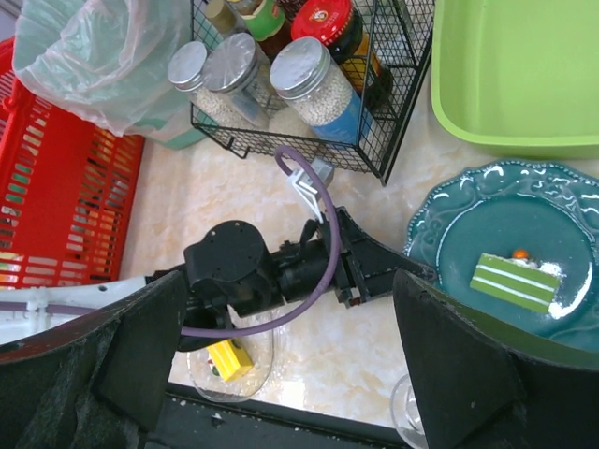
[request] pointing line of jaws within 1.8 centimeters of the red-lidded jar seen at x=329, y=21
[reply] no
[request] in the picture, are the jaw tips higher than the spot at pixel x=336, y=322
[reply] Yes.
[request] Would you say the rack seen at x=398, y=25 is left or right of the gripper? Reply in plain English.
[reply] Relative to my fingers, the rack seen at x=398, y=25 is on my right.
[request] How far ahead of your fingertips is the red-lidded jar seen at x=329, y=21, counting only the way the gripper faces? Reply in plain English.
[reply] The gripper's remaining advance to be level with the red-lidded jar seen at x=329, y=21 is 29.0 centimeters.
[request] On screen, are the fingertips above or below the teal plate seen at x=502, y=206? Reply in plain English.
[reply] In the photo, the fingertips are below the teal plate seen at x=502, y=206.
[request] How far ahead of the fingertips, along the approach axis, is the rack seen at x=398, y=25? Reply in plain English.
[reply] The forward offset of the rack seen at x=398, y=25 from the gripper's fingertips along the gripper's pointing direction is 32.8 centimeters.
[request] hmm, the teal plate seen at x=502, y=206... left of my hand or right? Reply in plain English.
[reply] Measured against the claw, the teal plate seen at x=502, y=206 lies right.
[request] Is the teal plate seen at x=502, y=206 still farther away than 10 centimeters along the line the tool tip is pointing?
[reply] yes
